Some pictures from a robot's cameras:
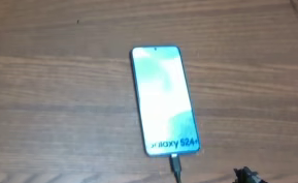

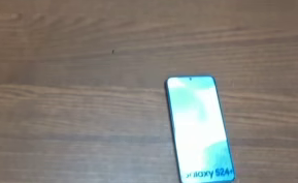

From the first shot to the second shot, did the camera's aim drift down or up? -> up
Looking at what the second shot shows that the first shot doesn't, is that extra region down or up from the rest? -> up
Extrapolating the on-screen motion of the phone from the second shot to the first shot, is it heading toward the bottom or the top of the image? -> the top
